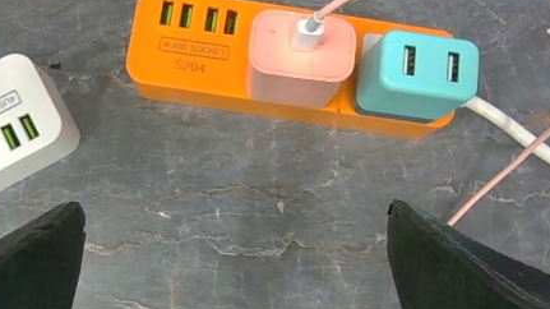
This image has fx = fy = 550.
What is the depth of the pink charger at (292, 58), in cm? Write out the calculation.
True size ≈ 4.2 cm
Endpoints: (249, 53), (353, 66)
Apparent size = √((353 - 249)² + (66 - 53)²) = 105 px
Depth = focal length · true size / apparent size = 550 · 4.2 / 105 = 22.0 cm
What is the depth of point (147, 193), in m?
0.281
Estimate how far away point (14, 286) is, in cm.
10.3
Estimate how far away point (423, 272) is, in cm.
12.2
